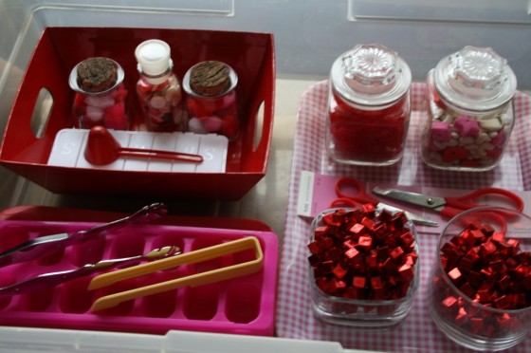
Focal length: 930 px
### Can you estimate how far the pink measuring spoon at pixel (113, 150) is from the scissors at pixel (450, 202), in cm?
30.6 cm

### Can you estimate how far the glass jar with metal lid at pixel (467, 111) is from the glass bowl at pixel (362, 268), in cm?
16.9 cm

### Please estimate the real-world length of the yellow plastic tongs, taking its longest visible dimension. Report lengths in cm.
14.5 cm

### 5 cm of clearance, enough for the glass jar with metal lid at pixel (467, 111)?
Nope

